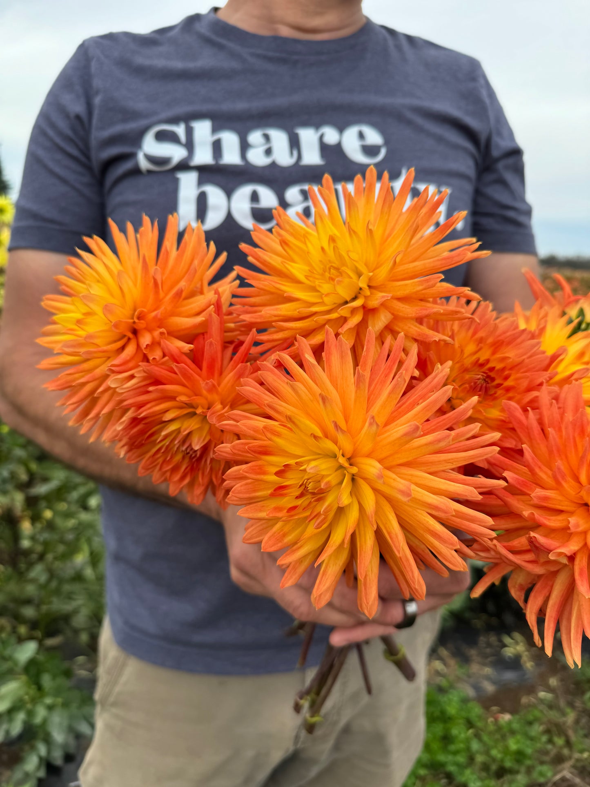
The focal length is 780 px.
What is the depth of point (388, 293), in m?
0.489
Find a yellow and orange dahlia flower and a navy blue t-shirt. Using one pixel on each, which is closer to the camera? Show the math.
Yellow and orange dahlia flower: at (354, 470), depth ≈ 46.7 cm
Navy blue t-shirt: at (233, 177), depth ≈ 94.6 cm
Compare the depths: 46.7 < 94.6
Closer to the camera: yellow and orange dahlia flower
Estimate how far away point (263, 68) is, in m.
0.990
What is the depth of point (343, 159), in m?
0.968
